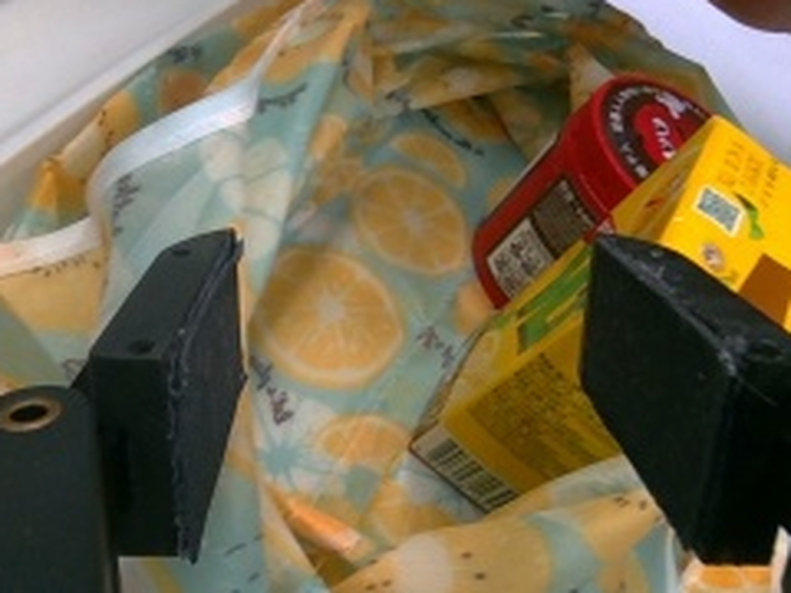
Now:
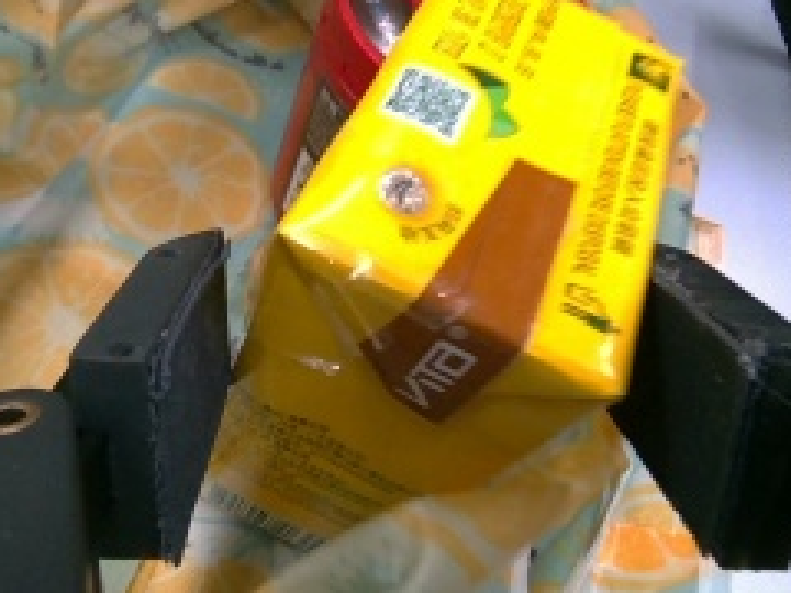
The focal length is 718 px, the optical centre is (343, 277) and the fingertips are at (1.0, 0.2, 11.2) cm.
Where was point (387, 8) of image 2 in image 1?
[626, 137]
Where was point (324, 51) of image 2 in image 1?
[563, 155]
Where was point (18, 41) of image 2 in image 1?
[364, 104]
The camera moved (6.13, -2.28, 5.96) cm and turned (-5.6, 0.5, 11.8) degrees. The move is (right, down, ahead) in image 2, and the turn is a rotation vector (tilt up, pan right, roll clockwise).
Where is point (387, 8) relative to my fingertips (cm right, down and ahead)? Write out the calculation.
Match in image 1: (626, 137)
Lens distortion: small
Without the rotation = (626, 137) rotated by (5.6, -0.5, -11.8) degrees = (584, 7)
Shift in x = 584 − 387 = 197 px
Pixels from centre = 584 − 343 = 241 px
Depth = (focal length × move right − pixels from centre × move ahead) ÷ shift = (718 × 6.13 − 241 × 5.96) ÷ 197 = (4401.34 − 1436.36) ÷ 197 = 2964.98 ÷ 197 = 15.1 cm
Right of the camera = (x − centre x) × depth ÷ focal length = (387 − 343) × 15.1 ÷ 718 = 0.9 cm
Down from the camera = (y − centre y) × depth ÷ focal length = (8 − 277) × 15.1 ÷ 718 = -5.7 cm
Offset = (right, down, depth) − fingertips = (0.9, -5.7, 15.1) − (1.0, 0.2, 11.2) = (-0.1, -5.9, 3.9) cm
Between the fingers? no
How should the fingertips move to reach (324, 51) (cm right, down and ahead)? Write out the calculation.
Match in image 1: (563, 155)
Lens distortion: small
Without the rotation = (563, 155) rotated by (5.6, -0.5, -11.8) degrees = (524, 39)
Shift in x = 524 − 324 = 200 px
Pixels from centre = 524 − 343 = 181 px
Depth = (focal length × move right − pixels from centre × move ahead) ÷ shift = (718 × 6.13 − 181 × 5.96) ÷ 200 = (4401.34 − 1078.76) ÷ 200 = 3322.58 ÷ 200 = 16.6 cm
Right of the camera = (x − centre x) × depth ÷ focal length = (324 − 343) × 16.6 ÷ 718 = -0.4 cm
Down from the camera = (y − centre y) × depth ÷ focal length = (51 − 277) × 16.6 ÷ 718 = -5.2 cm
Offset = (right, down, depth) − fingertips = (-0.4, -5.2, 16.6) − (1.0, 0.2, 11.2) = (-1.4, -5.4, 5.4) cm
Between the fingers? no
